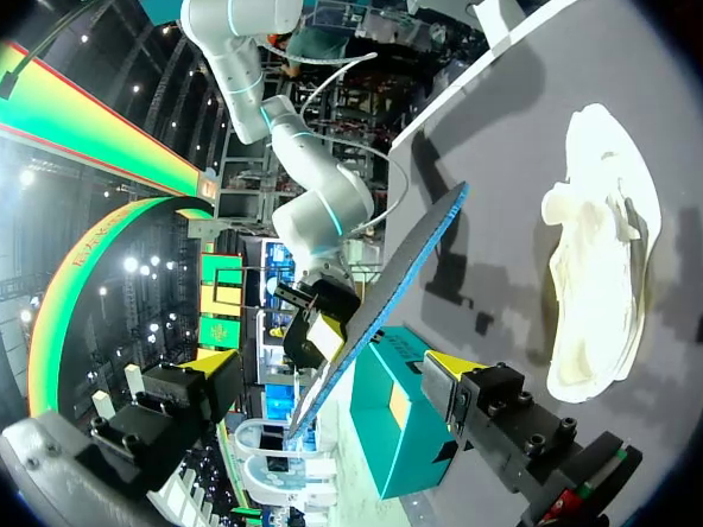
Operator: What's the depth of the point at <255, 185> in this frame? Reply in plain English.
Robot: The depth is 2.11 meters.
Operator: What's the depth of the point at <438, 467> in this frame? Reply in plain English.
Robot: Approximately 0.36 meters.
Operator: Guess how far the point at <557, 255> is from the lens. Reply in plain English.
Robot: Maybe 0.15 meters.
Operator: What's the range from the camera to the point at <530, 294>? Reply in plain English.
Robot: Approximately 0.29 meters.
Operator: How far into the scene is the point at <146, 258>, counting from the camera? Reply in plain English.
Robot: Maybe 4.01 meters.
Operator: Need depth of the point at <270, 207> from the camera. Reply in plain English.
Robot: That's 2.16 meters.
